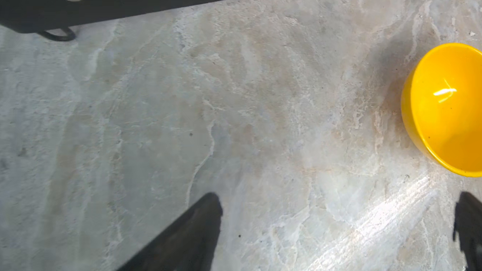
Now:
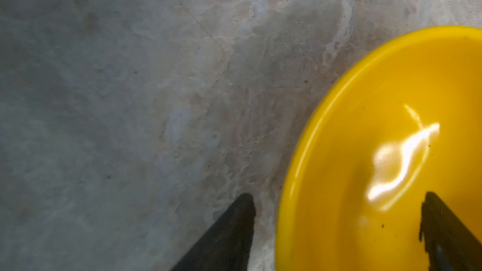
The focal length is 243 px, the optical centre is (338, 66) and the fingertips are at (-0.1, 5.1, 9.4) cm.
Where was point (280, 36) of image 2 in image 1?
[387, 48]
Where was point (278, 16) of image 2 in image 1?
[387, 40]
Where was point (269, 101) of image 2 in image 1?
[381, 74]
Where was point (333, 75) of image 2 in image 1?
[407, 69]
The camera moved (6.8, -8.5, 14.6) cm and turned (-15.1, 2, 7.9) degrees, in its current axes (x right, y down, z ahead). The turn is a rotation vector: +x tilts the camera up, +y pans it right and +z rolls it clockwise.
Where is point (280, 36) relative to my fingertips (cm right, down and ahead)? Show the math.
Match in image 1: (387, 48)
Lens distortion: small
With the camera's turn undone = (387, 48) rotated by (15.1, -2, -7.9) degrees = (373, -25)
Shift in x = 373 - 280 = 93 px
Pixels from centre = 373 - 338 = 35 px
Depth = (focal length * move right - pixels from centre * move ahead) / shift = (243 * 6.8 - 35 * 14.6) / 93 = (1652.4 - 511) / 93 = 1141.4 / 93 = 12.3 cm
Right of the camera = (x - centre x) * depth / focal length = (280 - 338) * 12.3 / 243 = -2.9 cm
Down from the camera = (y - centre y) * depth / focal length = (36 - 66) * 12.3 / 243 = -1.5 cm
Offset = (right, down, depth) - fingertips = (-2.9, -1.5, 12.3) - (-0.1, 5.1, 9.4) = (-2.8, -6.6, 2.9) cm
Between the fingers? no
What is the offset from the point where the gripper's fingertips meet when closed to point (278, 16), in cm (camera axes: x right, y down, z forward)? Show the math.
Match in image 1: (387, 40)
Lens distortion: small
With the camera's turn undone = (387, 40) rotated by (15.1, -2, -7.9) degrees = (372, -34)
Shift in x = 372 - 278 = 94 px
Pixels from centre = 372 - 338 = 34 px
Depth = (focal length * move right - pixels from centre * move ahead) / shift = (243 * 6.8 - 34 * 14.6) / 94 = (1652.4 - 496.4) / 94 = 1156 / 94 = 12.3 cm
Right of the camera ≈ -3.0 cm
Down from the camera ≈ -2.3 cm
Offset = (right, down, depth) - fingertips = (-3.0, -2.3, 12.3) - (-0.1, 5.1, 9.4) = (-2.9, -7.4, 2.9) cm
Between the fingers? no
